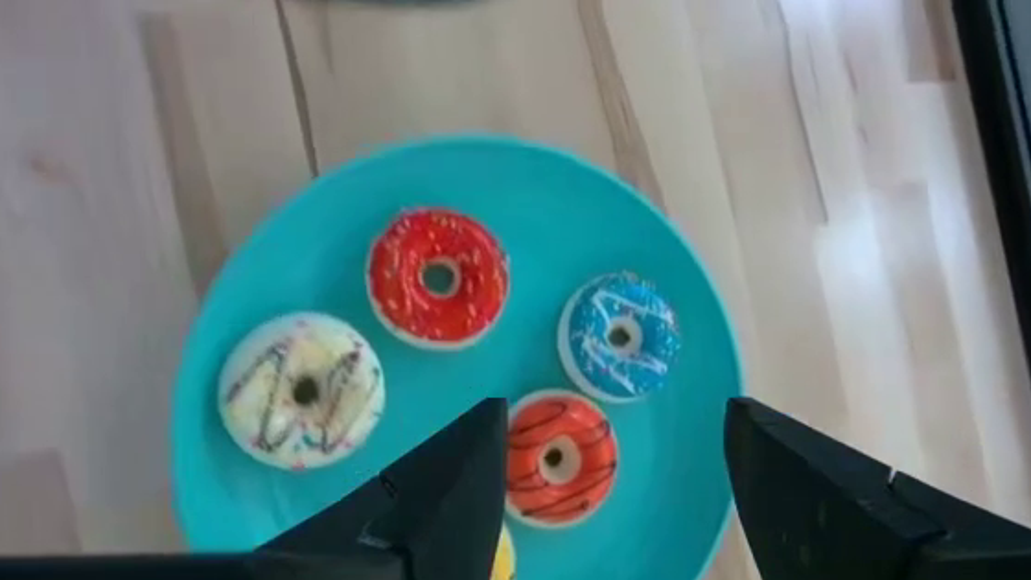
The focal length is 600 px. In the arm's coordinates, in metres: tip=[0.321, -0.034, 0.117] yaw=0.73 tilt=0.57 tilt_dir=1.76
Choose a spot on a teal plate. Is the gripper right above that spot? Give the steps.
Teal plate: at (669, 240)
Spot straight below the gripper: (494, 414)
Offset right in the image: about 0.063 m
Offset up in the image: about 0.067 m
Image right, in the arm's axes = (cos(yaw), sin(yaw)) = (cos(0.73), sin(0.73)) = (0.745, 0.667)
Image up, in the arm's axes = (-sin(yaw), cos(yaw)) = (-0.667, 0.745)
Move = offset right * image right + offset up * image up = 0.063 * (0.745, 0.667) + 0.067 * (-0.667, 0.745) = (0.002, 0.092) m
New position = tip + move = (0.321, -0.034) + (0.002, 0.092) = (0.323, 0.058) m
Distance to move = sqrt(0.002^2 + 0.092^2) = 0.092 m
Lined up (within 0.02 m)? 0.092 >= 0.02, so no
